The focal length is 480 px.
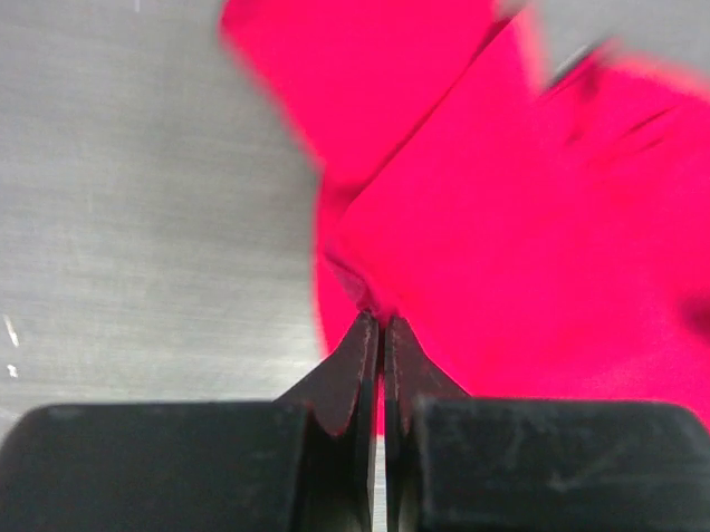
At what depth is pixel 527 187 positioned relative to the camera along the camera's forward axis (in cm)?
23.3

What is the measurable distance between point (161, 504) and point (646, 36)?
0.943 ft

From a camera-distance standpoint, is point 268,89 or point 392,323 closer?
point 392,323

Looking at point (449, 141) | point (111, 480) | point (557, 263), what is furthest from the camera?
point (557, 263)

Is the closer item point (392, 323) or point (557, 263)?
point (392, 323)

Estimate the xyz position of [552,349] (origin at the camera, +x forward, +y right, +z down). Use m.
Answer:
(0.252, 0.106, 0.045)

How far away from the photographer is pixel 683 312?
0.265 m

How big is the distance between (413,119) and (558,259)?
0.341 ft

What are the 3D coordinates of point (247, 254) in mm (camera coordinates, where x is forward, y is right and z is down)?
(224, -49, -5)

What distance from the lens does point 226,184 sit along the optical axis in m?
0.216

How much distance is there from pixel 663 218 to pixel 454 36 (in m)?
0.150

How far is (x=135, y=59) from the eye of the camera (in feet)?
0.656

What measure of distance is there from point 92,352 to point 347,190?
0.136m

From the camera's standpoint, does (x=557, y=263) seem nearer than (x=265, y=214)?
No

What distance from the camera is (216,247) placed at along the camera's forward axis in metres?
0.221

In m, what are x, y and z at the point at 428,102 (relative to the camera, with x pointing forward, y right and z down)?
(0.220, 0.034, -0.075)

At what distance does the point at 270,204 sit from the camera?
22.0cm

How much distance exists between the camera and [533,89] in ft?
0.735

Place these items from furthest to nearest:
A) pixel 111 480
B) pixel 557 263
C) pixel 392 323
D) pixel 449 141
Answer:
pixel 557 263 > pixel 449 141 > pixel 392 323 > pixel 111 480

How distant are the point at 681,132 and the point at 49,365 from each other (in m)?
0.328

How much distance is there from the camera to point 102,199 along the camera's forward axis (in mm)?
209

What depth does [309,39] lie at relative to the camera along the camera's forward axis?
206 mm

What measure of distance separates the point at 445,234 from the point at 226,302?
0.108 meters
